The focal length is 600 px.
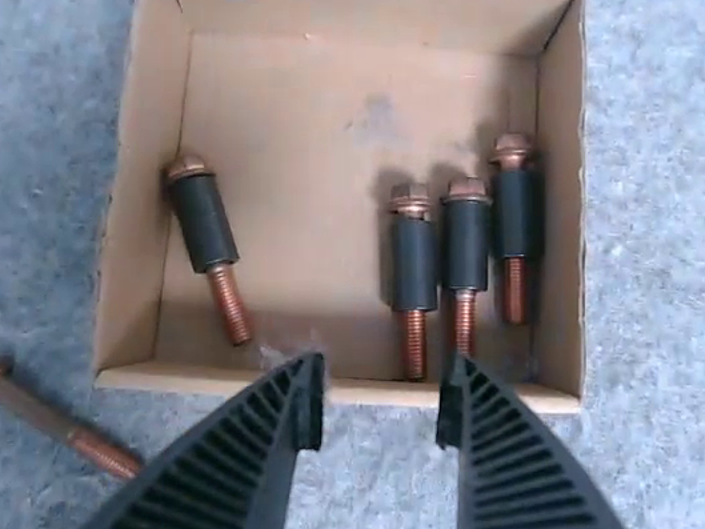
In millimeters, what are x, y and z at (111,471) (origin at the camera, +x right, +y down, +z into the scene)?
(-89, 76, 227)

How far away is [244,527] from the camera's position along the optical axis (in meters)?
0.083

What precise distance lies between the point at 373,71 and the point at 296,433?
183 millimetres

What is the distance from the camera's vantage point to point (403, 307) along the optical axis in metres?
0.224

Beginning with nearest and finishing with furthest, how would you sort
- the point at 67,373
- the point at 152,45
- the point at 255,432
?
the point at 255,432 → the point at 152,45 → the point at 67,373

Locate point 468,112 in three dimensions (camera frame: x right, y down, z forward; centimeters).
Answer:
(4.9, -6.4, 25.1)

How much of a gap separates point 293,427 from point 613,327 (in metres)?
0.175

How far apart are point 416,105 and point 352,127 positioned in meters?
0.028

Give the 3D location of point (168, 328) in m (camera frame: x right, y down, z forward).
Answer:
(-0.071, 0.025, 0.236)

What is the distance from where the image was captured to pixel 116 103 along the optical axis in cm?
25.3

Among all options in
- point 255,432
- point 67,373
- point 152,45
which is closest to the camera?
point 255,432

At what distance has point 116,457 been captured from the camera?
227 millimetres

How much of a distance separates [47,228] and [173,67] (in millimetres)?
82

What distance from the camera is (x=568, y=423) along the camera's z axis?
0.234 meters

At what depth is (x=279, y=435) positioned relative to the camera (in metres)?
0.101

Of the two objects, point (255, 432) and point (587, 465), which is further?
point (587, 465)

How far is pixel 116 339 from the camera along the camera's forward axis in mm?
201

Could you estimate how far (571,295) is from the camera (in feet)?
0.655

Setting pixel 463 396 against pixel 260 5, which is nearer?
pixel 463 396

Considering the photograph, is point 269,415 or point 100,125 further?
point 100,125

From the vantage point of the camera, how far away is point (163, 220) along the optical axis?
0.235m

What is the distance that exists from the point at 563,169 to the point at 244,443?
0.162 m

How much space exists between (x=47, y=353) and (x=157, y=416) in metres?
0.050
